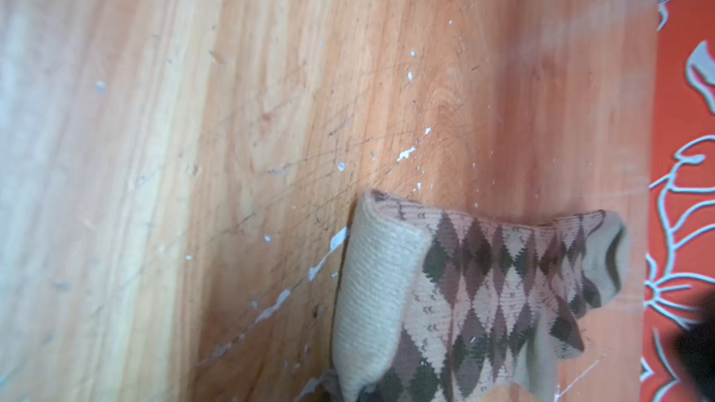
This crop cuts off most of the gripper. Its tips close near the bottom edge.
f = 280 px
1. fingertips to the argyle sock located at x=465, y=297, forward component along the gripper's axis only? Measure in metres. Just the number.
0.038
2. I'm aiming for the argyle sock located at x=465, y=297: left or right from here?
right
